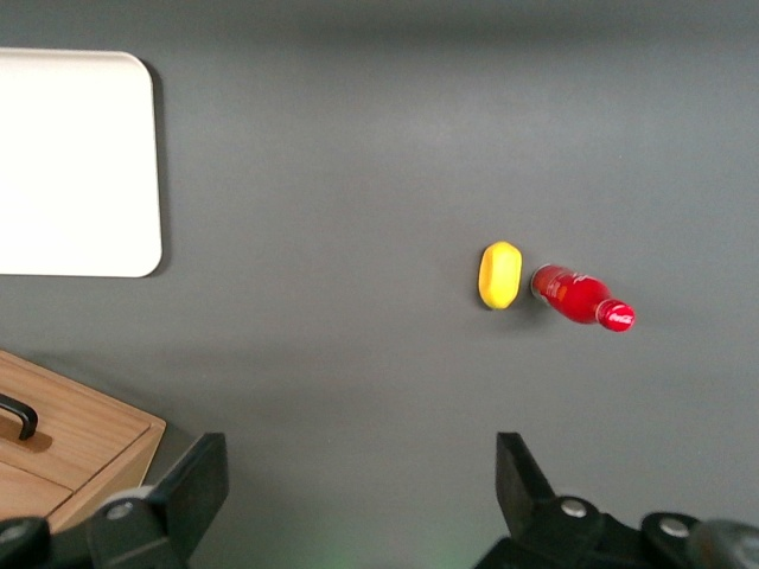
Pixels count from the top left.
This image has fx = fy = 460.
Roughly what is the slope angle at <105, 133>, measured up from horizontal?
~0 deg.
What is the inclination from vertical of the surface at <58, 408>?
~3 deg.
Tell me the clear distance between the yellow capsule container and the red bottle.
~0.8 inches.
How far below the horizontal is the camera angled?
~81 deg.
